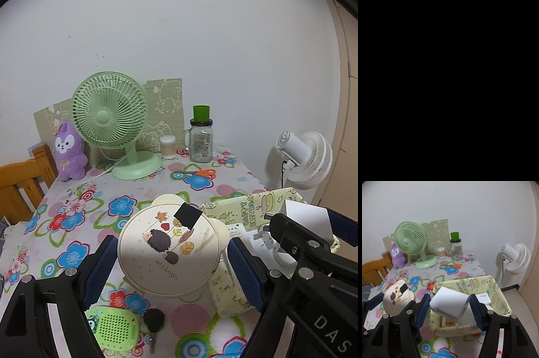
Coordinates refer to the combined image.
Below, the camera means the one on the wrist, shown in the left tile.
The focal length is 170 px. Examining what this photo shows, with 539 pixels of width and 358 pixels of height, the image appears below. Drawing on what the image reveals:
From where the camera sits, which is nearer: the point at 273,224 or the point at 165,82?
the point at 273,224

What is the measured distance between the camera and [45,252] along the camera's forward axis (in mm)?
269

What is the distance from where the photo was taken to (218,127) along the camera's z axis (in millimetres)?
660

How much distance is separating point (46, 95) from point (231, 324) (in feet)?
2.694

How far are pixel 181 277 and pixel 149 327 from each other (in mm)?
168

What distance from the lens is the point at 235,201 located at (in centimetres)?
25.1

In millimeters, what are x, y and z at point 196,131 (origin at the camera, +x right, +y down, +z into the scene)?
(54, -146, 510)

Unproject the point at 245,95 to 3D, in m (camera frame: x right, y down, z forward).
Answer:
(0.276, -0.352, 0.604)

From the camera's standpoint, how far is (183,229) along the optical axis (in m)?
0.117

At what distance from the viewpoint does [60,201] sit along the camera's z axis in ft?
1.402

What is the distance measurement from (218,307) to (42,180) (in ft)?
2.656

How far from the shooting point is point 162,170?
0.532 meters

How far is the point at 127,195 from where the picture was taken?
437mm

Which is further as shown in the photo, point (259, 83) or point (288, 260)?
point (259, 83)

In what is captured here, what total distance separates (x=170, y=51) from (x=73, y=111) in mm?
382

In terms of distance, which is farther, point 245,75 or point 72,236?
point 245,75

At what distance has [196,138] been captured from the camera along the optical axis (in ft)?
1.699
